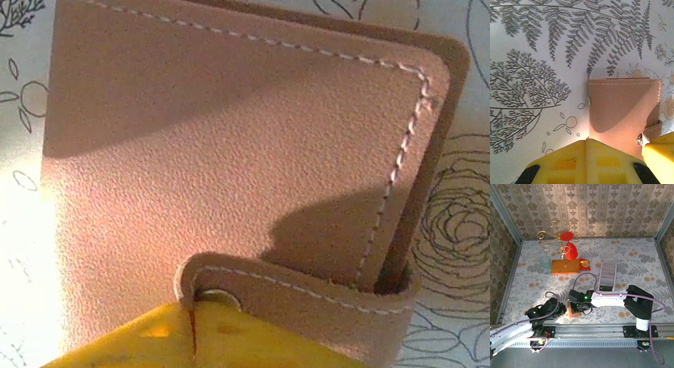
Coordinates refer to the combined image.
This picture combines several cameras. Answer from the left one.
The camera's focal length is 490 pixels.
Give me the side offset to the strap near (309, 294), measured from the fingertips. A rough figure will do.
Approximately 2 cm to the right.
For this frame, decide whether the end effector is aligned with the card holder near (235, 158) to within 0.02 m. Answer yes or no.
No.
